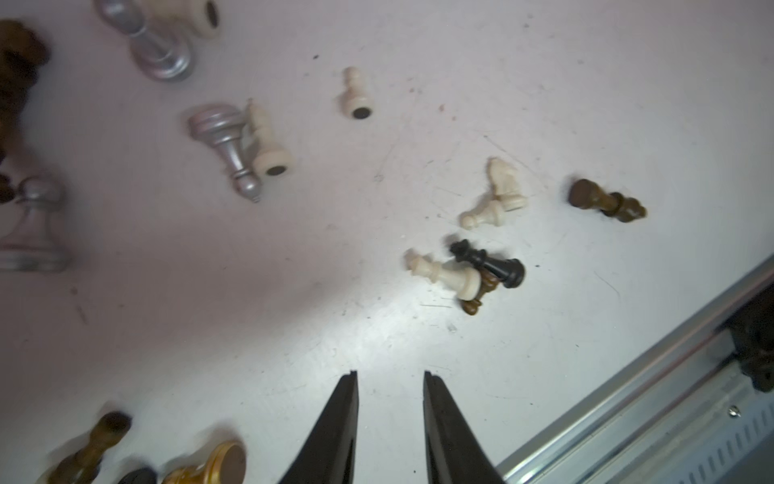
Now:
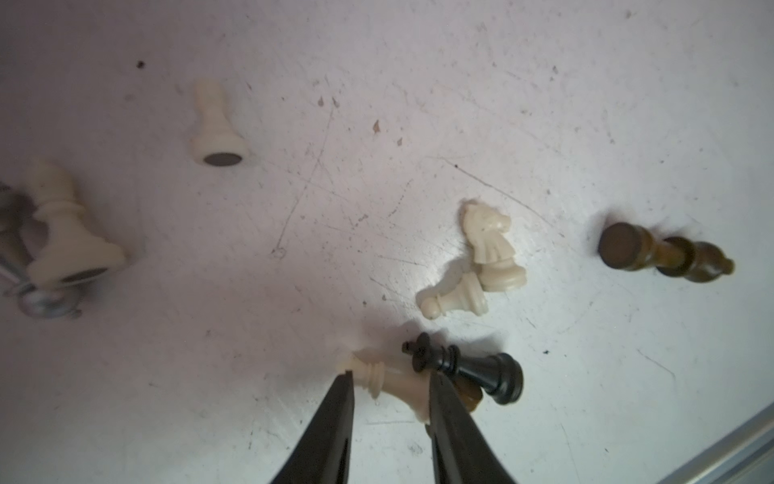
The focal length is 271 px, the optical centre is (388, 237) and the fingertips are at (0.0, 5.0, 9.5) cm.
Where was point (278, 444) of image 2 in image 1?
[362, 313]
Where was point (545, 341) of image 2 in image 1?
[537, 258]
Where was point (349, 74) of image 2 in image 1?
[429, 76]
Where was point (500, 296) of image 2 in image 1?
[509, 222]
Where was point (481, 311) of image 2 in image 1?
[501, 223]
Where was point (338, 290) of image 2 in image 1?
[411, 207]
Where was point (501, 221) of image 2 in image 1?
[512, 170]
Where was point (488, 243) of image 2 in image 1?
[504, 181]
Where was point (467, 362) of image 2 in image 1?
[490, 260]
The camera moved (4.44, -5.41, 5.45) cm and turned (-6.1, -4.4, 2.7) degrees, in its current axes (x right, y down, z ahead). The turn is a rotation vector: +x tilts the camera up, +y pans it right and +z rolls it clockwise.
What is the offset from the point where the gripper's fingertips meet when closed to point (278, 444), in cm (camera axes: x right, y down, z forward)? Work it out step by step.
Same point in image 1: (362, 313)
Lens distortion: small
With the camera's turn undone = (362, 313) rotated by (6.1, 4.4, -2.7) degrees = (386, 283)
Parallax in y = 283 − 444 = -161 px
Pixels from centre = 283 − 237 = 46 px
Depth = (focal length × move down − pixels from centre × move ahead) / parallax = (271 × (-5.41) − 46 × 5.45) / (-161) = (-1466.11 − 250.7) / (-161) = -1716.81 / (-161) = 10.7 cm
Right of the camera ≈ -4.4 cm
Down from the camera ≈ 7.6 cm
Offset = (right, down, depth) − fingertips = (-4.4, 7.6, 10.7) − (0.0, 5.0, 9.5) = (-4.4, 2.6, 1.2) cm
Between the fingers? no
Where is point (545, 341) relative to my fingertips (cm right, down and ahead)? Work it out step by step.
Same point in image 1: (537, 258)
Lens distortion: small
With the camera's turn undone = (537, 258) rotated by (6.1, 4.4, -2.7) degrees = (565, 222)
Parallax in y = 222 − 341 = -119 px
Pixels from centre = 222 − 237 = -15 px
Depth = (focal length × move down − pixels from centre × move ahead) / parallax = (271 × (-5.41) − (-15) × 5.45) / (-119) = (-1466.11 − (-81.75)) / (-119) = -1384.36 / (-119) = 11.6 cm
Right of the camera ≈ 6.7 cm
Down from the camera ≈ 4.2 cm
Offset = (right, down, depth) − fingertips = (6.7, 4.2, 11.6) − (0.0, 5.0, 9.5) = (6.7, -0.8, 2.1) cm
Between the fingers? no
